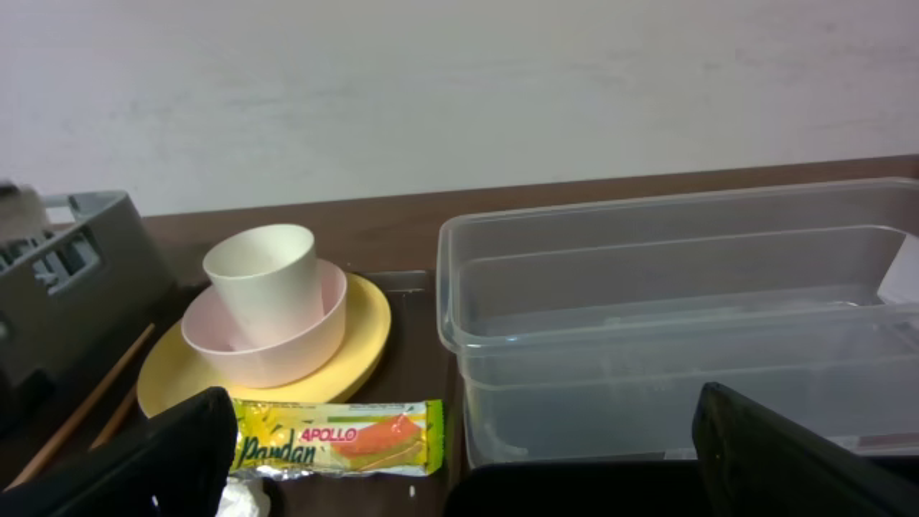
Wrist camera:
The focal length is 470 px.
Is it false that the pink bowl at (273, 365) sits left of the photo's centre?
no
Which way must the camera pan, right or left, for the green-and-orange snack wrapper at (297, 438) to leave the frame without ever passing the middle?
right
If a tape measure were stretched from the green-and-orange snack wrapper at (297, 438) to the chopstick at (39, 460), which way would it unroll in the image, right or left?
left
To push the chopstick at (39, 460) away from the cup at (276, 272), which side of the chopstick at (39, 460) does my hand go on, right or left, from the camera's view?
right
